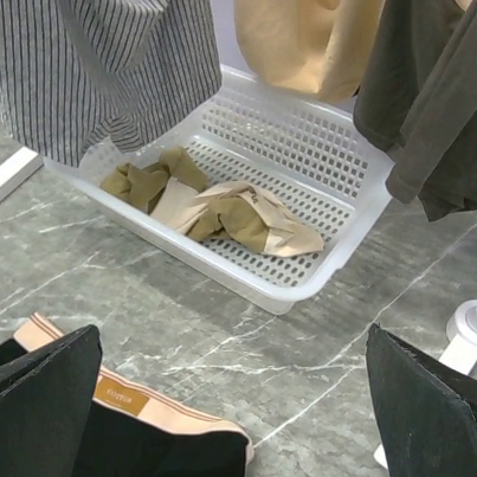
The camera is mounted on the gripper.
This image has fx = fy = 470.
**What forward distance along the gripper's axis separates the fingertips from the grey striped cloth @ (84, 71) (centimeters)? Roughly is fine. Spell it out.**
Thirty-three centimetres

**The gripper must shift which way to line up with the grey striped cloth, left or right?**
Left

